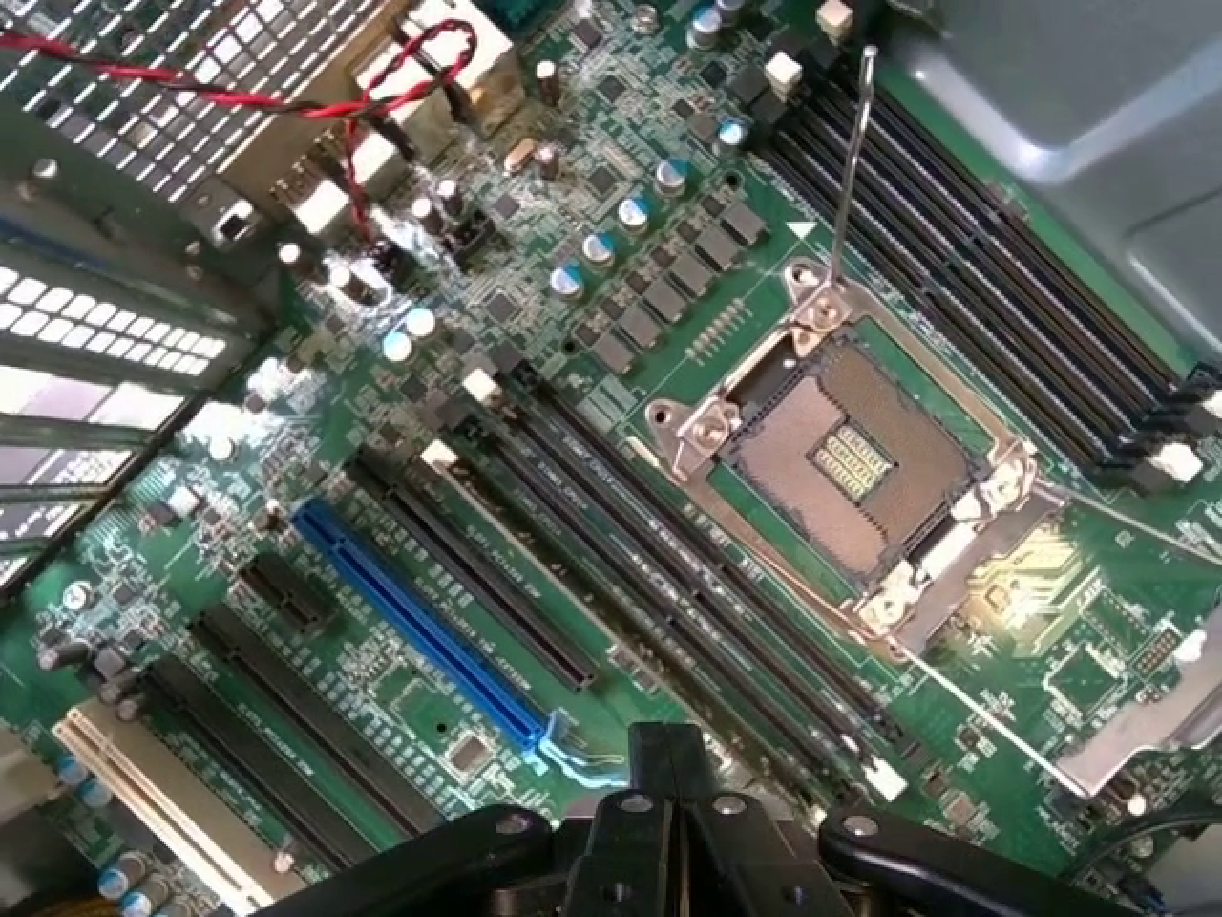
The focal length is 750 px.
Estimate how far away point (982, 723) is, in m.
0.21
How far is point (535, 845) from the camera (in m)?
0.10
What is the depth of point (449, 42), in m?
0.18
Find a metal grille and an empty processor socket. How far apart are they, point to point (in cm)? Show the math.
Metal grille: pixel (115, 115), depth ≈ 14.5 cm
Empty processor socket: pixel (858, 459), depth ≈ 21.5 cm
Difference across the image ≈ 18.0 cm
Depth difference = 21.5 - 14.5 = 7.0 cm
Total distance = √(difference across the image² + depth difference²) = √(18.0² + 7.0²) = 19.3 cm
